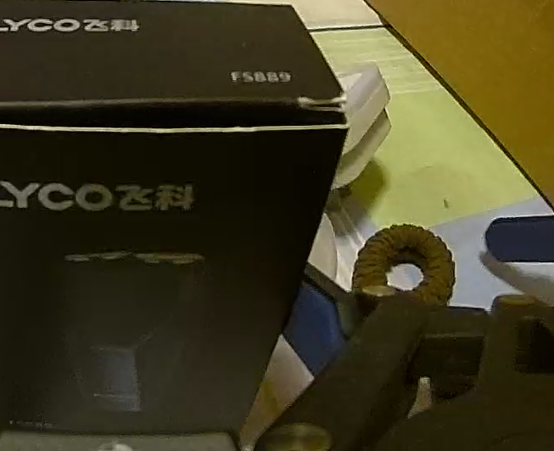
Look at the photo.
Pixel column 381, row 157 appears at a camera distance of 32 centimeters.
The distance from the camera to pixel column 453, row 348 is 10 centimeters.
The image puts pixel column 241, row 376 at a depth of 14 centimeters.
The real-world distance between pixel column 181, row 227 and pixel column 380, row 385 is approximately 4 centimeters.
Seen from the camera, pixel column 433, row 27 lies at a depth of 38 centimeters.
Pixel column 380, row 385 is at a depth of 8 centimeters.
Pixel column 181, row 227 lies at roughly 10 centimeters from the camera.
